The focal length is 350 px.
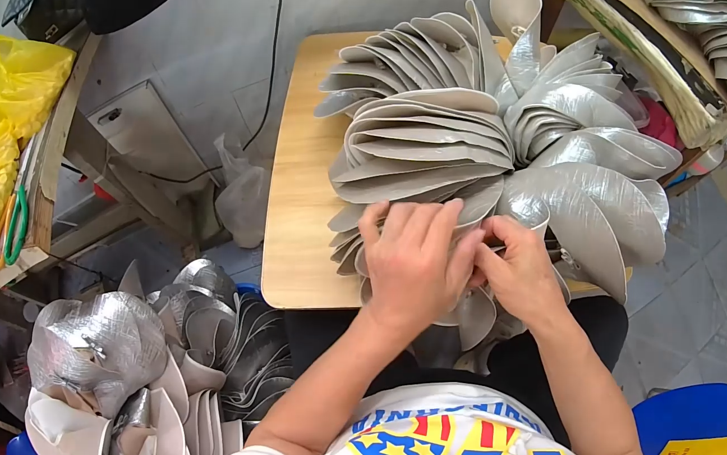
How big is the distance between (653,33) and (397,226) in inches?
23.34

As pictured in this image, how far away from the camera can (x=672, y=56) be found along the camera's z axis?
1.163 ft

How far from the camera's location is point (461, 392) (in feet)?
1.097

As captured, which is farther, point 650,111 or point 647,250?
point 650,111

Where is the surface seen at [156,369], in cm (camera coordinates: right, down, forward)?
(-30.6, 19.8, 40.2)

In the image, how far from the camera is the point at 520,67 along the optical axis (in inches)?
17.48

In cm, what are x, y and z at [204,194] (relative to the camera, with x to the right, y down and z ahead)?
(-49.9, -10.1, 99.5)

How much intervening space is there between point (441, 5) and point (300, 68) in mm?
419

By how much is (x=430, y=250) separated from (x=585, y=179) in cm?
21.5

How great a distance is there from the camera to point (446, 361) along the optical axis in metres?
0.851

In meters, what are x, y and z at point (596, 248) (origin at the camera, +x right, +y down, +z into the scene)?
(0.229, 0.021, 0.284)

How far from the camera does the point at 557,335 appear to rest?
25.3 cm

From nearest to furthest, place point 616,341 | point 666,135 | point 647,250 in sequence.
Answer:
point 647,250
point 616,341
point 666,135

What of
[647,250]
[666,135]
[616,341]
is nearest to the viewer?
[647,250]

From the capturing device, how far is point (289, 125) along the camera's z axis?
22.71 inches

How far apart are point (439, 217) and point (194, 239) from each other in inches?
35.78

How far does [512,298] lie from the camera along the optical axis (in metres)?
0.272

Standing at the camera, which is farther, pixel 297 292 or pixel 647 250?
pixel 297 292

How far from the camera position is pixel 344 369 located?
0.966 feet

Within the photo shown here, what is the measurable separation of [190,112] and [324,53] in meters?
0.409

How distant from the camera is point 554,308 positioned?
253 mm

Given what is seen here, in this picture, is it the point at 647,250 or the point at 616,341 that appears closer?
the point at 647,250

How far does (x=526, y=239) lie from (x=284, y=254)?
13.31 inches
